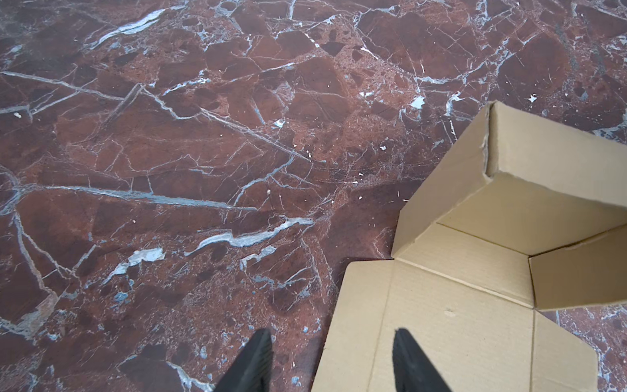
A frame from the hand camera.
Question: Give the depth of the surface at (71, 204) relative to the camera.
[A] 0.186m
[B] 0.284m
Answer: B

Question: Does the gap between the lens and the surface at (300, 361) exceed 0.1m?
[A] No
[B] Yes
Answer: B

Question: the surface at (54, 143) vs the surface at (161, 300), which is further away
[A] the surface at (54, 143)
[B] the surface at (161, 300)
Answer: A

